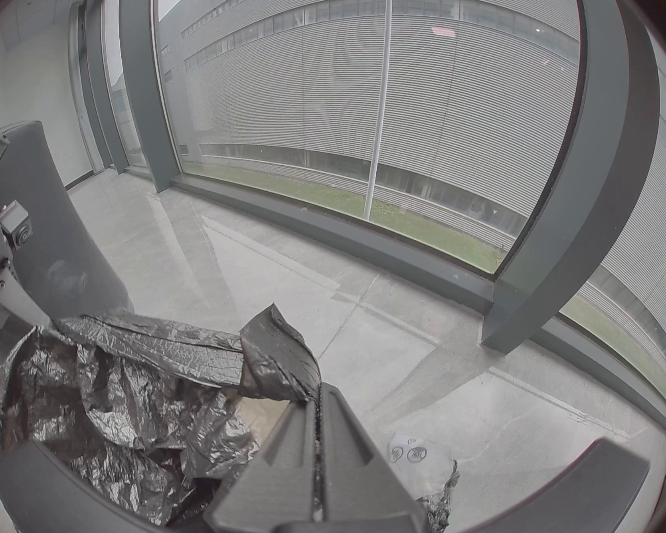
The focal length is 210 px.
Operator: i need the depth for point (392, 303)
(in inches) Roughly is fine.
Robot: Approximately 17 inches
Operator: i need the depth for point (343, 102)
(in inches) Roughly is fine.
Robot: Approximately 15 inches
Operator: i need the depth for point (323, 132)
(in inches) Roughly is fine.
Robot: Approximately 18 inches
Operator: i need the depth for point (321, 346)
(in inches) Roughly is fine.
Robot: Approximately 14 inches
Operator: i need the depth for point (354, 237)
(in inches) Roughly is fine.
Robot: Approximately 20 inches
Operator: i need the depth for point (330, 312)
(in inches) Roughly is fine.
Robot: Approximately 16 inches
